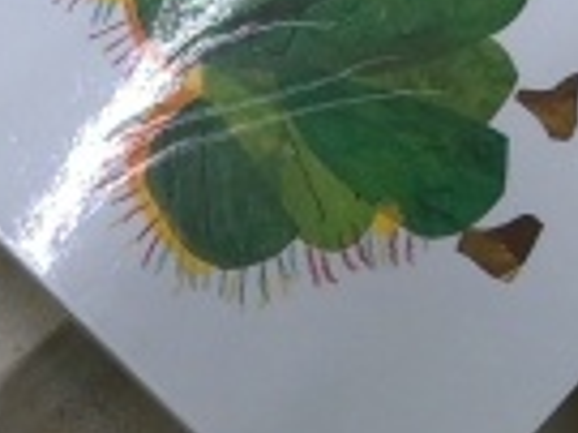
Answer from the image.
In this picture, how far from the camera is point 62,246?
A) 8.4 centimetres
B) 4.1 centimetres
A
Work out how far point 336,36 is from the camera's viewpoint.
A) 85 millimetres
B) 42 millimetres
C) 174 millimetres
A
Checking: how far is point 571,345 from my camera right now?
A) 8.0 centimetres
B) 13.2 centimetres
A
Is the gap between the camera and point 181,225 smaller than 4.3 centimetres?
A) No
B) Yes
A
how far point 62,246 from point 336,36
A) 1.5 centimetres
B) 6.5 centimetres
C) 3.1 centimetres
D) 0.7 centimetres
C
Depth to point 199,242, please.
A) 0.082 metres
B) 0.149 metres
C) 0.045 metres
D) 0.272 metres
A
